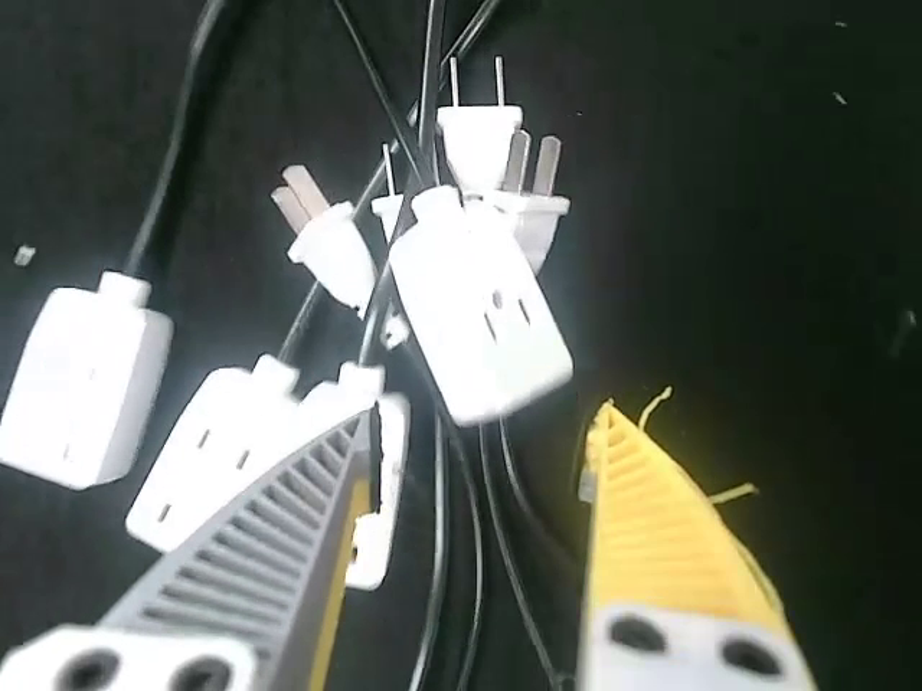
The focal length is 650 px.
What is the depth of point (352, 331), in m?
0.189
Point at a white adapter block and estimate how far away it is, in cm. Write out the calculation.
Position in the image: (94, 356)
Opposite edges: (53, 481), (122, 275)
Span in the image = sqrt((122 - 53)^2 + (481 - 275)^2) = 217 px
Real span: about 5.8 cm
Distance from the camera = focal length * real span / span in the image = 650 * 5.8 / 217 = 17.4 cm
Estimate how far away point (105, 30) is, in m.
0.198
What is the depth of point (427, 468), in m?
0.188
